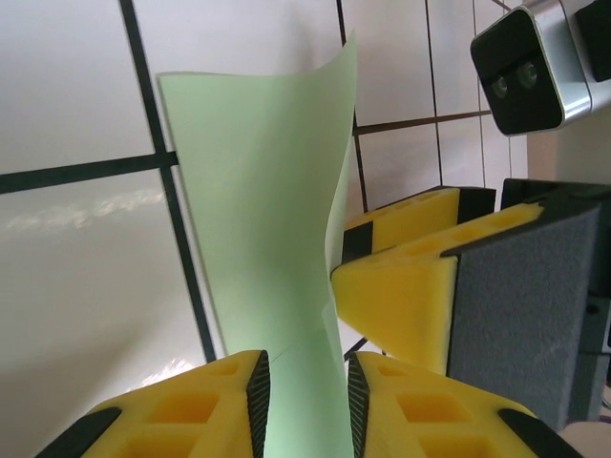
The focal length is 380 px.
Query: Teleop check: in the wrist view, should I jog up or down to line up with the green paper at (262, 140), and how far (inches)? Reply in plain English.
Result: Around 1.6 in up, I think.
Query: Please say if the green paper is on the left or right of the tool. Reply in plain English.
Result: It's left for the green paper.
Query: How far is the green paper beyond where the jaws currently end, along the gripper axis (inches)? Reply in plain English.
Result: 2.5 in.
